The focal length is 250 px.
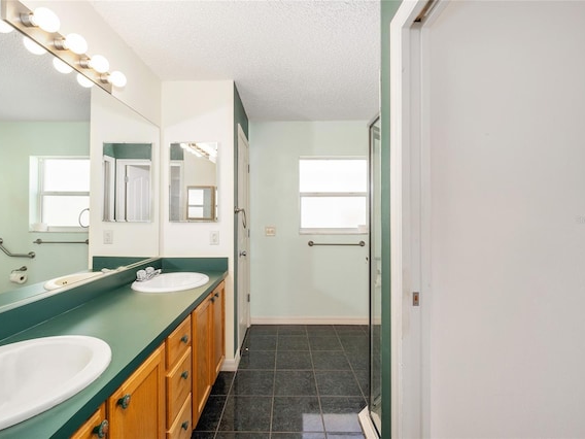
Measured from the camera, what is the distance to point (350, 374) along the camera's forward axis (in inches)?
82.4

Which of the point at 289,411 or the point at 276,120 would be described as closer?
the point at 289,411

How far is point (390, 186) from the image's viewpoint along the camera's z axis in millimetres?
1019

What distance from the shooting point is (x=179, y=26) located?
1.52 metres

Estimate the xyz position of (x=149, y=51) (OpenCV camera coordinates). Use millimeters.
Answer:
(-1007, -1184, 1741)

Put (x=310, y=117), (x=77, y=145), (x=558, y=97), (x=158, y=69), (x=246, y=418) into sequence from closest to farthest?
(x=558, y=97) < (x=77, y=145) < (x=246, y=418) < (x=158, y=69) < (x=310, y=117)

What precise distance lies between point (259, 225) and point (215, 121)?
131 centimetres

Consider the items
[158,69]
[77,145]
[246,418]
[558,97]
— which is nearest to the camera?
[558,97]

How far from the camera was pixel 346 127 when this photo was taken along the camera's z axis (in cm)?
309

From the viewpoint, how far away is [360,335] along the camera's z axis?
2783mm

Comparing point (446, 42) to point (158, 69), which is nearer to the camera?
point (446, 42)

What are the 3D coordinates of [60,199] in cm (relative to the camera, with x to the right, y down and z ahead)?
(-107, -9, 112)

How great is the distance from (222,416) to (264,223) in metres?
1.89

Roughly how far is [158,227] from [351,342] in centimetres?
217

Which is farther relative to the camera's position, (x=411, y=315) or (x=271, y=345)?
(x=271, y=345)

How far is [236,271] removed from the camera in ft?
7.28

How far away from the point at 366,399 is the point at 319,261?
1.49m

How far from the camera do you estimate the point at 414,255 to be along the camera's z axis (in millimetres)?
937

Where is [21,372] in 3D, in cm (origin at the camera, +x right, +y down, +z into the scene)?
(-88, 50, 79)

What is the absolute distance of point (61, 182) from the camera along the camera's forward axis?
1121 millimetres

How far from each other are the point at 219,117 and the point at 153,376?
188cm

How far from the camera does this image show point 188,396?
134 centimetres

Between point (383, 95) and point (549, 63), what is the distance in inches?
20.3
